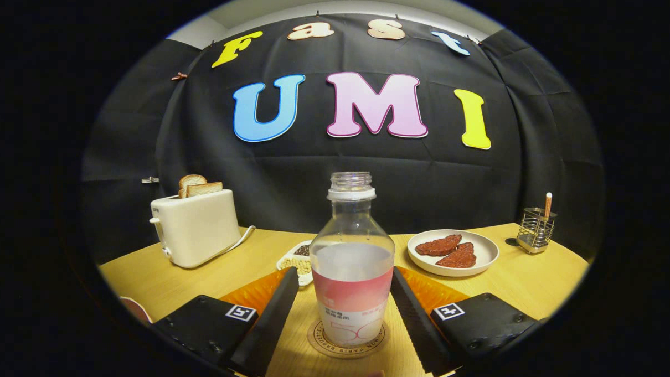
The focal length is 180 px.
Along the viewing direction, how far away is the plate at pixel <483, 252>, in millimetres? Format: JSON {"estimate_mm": 266}
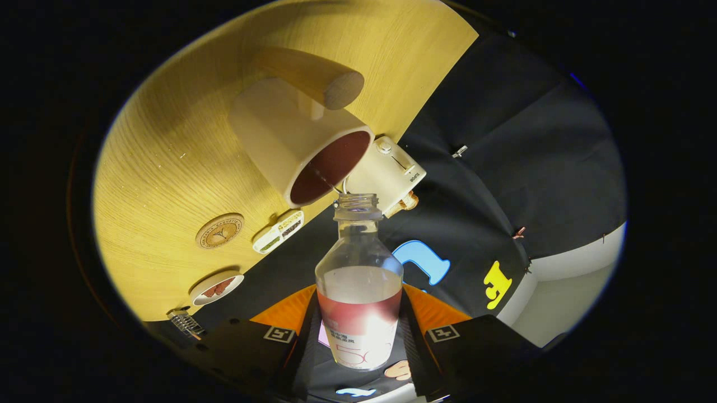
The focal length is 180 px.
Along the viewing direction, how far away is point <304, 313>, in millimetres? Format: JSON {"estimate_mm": 92}
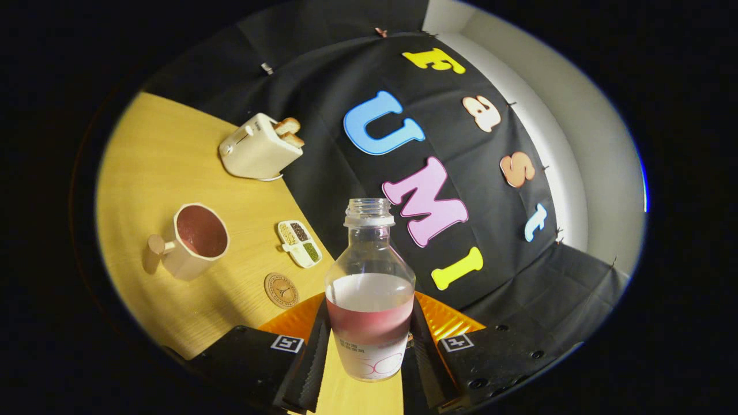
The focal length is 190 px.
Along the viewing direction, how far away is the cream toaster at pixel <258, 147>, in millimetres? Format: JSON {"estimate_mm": 371}
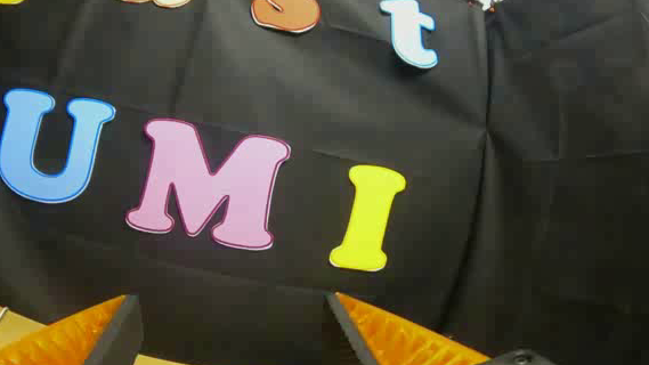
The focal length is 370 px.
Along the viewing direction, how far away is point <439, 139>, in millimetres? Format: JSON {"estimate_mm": 1004}
